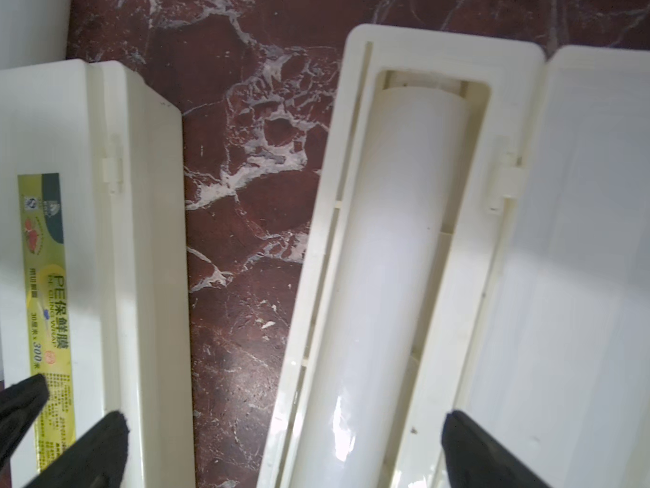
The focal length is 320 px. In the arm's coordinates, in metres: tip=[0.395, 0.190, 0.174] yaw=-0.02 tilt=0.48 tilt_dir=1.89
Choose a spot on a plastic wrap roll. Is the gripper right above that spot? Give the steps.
Plastic wrap roll: at (418, 117)
Going straight down, the gripper lands at: (311, 340)
Offset right in the image ≈ 0.055 m
Offset up in the image ≈ 0.111 m
Image right, in the arm's axes = (cos(yaw), sin(yaw)) = (cos(-0.02), sin(-0.02)) = (1.000, -0.020)
Image up, in the arm's axes = (-sin(yaw), cos(yaw)) = (0.020, 1.000)
Move = offset right · image right + offset up · image up = 0.055 · (1.000, -0.020) + 0.111 · (0.020, 1.000) = (0.057, 0.110) m
Goal = tip + move = (0.395, 0.190) + (0.057, 0.110) = (0.452, 0.300) m
Length of the move = √(0.057² + 0.110²) = 0.124 m
Lined up (within 0.02 m)? 0.124 ≥ 0.02, so no
